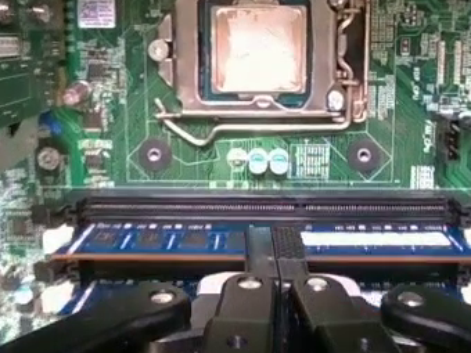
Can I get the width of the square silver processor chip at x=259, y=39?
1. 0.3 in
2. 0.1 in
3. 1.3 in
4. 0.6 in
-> 3
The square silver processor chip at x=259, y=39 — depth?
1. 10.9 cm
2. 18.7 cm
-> 2
